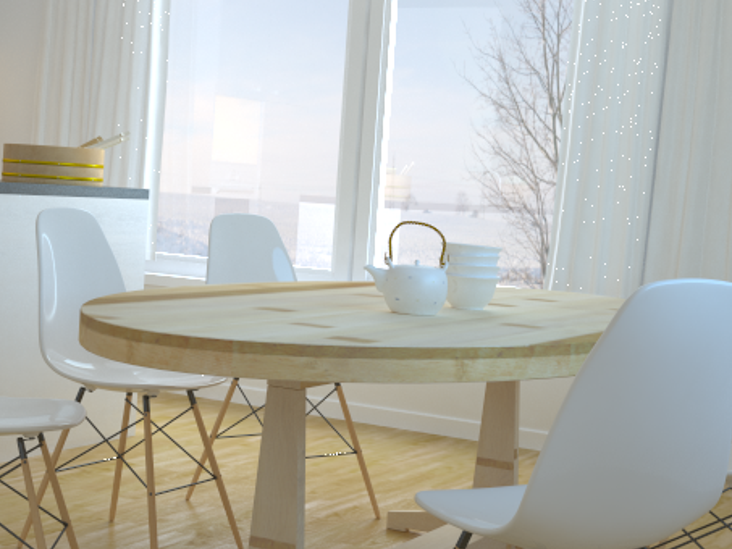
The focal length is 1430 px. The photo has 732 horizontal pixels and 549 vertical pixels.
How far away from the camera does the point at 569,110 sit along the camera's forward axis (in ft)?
18.7

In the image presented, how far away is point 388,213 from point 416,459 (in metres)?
1.24

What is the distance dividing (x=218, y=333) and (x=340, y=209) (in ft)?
12.2

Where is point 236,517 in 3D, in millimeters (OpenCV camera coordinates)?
(-387, 727, 4261)

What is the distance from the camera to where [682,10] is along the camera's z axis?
545cm

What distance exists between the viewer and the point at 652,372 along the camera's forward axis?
220cm

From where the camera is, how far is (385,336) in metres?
2.73

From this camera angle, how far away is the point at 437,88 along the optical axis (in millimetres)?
6083

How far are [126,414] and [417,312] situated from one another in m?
1.11

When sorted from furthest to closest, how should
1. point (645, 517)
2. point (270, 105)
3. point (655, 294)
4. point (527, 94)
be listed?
point (270, 105), point (527, 94), point (645, 517), point (655, 294)

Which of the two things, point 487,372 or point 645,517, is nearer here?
point 645,517

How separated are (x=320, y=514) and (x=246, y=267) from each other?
0.82m

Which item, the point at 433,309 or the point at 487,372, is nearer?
the point at 487,372

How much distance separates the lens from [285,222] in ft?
21.1

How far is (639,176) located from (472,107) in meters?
0.85

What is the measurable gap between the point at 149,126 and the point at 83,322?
3.88 metres

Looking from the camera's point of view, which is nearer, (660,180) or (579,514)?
(579,514)

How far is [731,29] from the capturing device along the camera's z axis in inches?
212

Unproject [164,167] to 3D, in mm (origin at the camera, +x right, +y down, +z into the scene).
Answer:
(-956, -509, 6718)

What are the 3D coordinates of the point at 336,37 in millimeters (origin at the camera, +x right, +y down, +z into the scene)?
(-130, -1041, 6292)

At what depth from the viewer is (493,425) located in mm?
4075

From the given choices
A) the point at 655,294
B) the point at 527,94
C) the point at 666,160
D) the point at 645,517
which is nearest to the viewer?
the point at 655,294

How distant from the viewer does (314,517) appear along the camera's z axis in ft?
14.2
